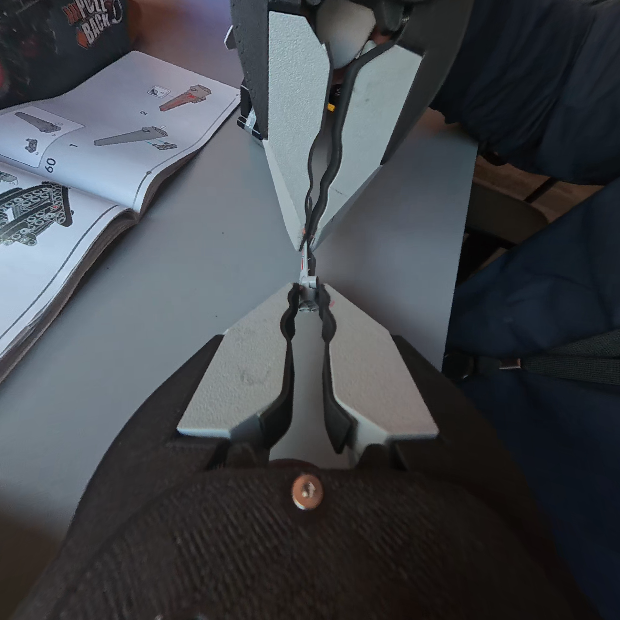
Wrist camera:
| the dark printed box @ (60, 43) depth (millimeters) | 211 |
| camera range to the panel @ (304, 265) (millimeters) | 151 |
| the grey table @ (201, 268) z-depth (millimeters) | 183 |
